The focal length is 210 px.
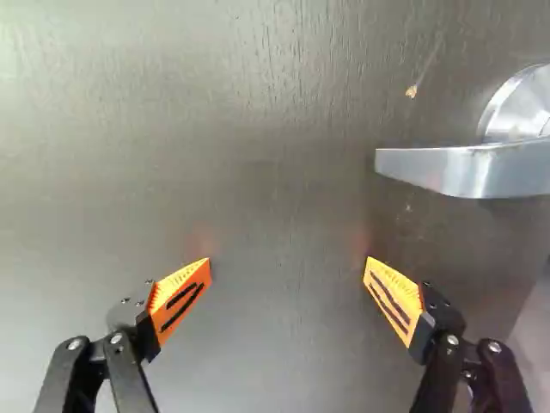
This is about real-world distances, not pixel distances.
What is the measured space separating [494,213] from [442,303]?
0.116m

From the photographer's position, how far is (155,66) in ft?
0.426

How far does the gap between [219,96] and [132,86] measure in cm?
5.7

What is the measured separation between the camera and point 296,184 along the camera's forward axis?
0.158 metres

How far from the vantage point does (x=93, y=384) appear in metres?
0.095

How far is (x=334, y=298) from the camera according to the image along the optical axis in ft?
0.625

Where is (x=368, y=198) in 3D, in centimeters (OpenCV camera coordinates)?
(6.8, -1.3, 16.3)

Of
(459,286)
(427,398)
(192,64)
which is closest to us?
(427,398)

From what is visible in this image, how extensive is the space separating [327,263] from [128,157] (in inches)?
6.93

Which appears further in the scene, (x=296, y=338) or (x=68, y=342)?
(x=296, y=338)

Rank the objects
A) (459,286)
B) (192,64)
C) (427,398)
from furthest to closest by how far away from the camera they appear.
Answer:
(459,286) → (192,64) → (427,398)

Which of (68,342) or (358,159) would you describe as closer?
(68,342)

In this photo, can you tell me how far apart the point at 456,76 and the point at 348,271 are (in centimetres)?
16.4

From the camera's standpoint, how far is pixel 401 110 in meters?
0.144

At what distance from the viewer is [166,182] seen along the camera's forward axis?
0.156m

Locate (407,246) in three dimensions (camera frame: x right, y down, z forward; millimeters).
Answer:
(108, 28, 177)

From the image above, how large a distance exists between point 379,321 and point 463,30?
0.239 m

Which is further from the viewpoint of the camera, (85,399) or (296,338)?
(296,338)

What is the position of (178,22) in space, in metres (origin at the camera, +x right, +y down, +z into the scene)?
(-0.064, -0.117, 0.123)

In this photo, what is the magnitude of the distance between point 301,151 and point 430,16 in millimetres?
117

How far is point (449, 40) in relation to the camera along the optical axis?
0.131 metres

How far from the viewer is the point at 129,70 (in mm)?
130

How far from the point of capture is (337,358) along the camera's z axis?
8.44 inches
